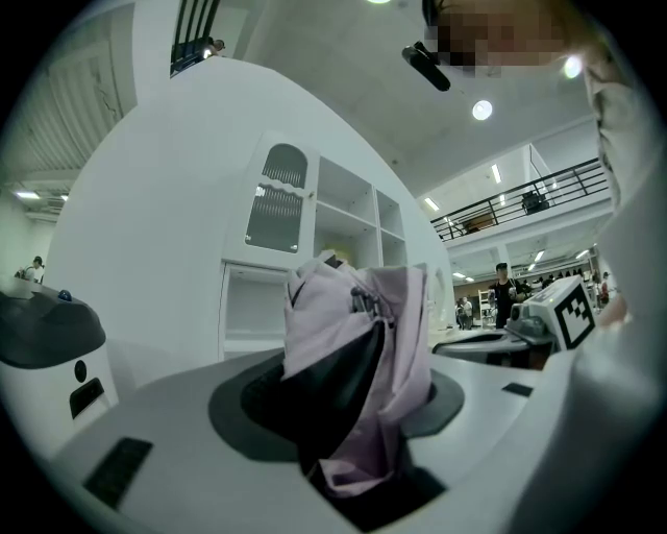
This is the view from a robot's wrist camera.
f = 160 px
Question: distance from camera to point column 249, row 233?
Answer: Estimated at 44.6 cm.

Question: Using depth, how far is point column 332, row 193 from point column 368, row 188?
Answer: Approximately 23.2 cm.

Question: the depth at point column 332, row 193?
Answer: About 97.8 cm.

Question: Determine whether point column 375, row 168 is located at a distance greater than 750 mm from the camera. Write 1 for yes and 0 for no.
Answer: 1

